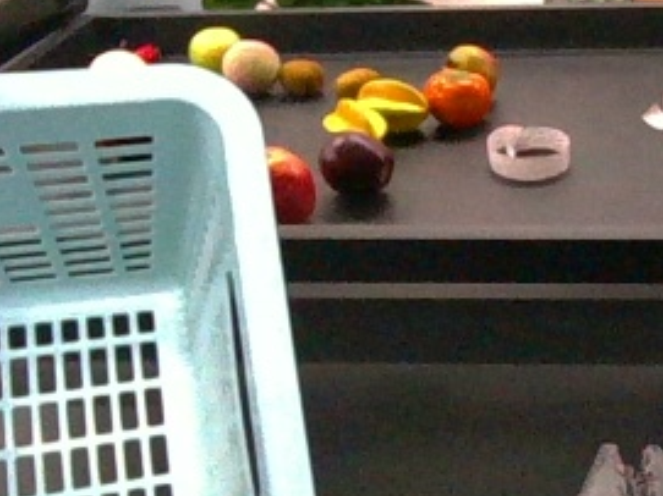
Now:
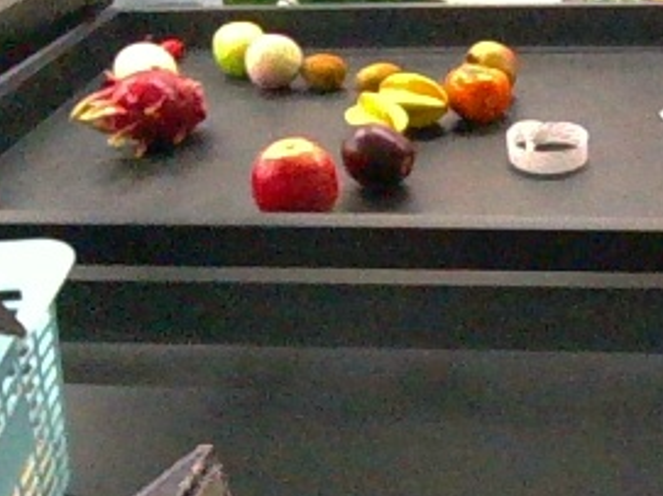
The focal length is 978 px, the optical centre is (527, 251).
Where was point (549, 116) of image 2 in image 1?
[530, 121]
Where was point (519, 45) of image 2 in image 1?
[500, 48]
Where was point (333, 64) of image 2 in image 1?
[312, 70]
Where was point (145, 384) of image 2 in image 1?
hidden
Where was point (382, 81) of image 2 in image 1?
[361, 87]
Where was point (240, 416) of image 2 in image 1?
hidden
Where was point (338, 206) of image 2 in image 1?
[316, 217]
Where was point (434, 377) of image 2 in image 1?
[413, 392]
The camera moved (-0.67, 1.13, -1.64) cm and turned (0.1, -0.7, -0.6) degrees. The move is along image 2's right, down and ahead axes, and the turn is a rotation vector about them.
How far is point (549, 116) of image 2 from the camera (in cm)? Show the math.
Match in image 1: (530, 121)
Lens distortion: small
Corrected for the turn = (530, 121) rotated by (-0.1, 0.7, 0.6) degrees = (543, 123)
Disparity in y = 123 - 116 = 7 px, too small to triangulate
Depth by eye ≈ 131.2 cm
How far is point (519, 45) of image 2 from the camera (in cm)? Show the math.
Match in image 1: (500, 48)
Lens distortion: small
Corrected for the turn = (500, 48) rotated by (-0.1, 0.7, 0.6) degrees = (514, 50)
Disparity in x = 514 - 519 = -5 px, too small to triangulate
Depth by eye ≈ 156.7 cm
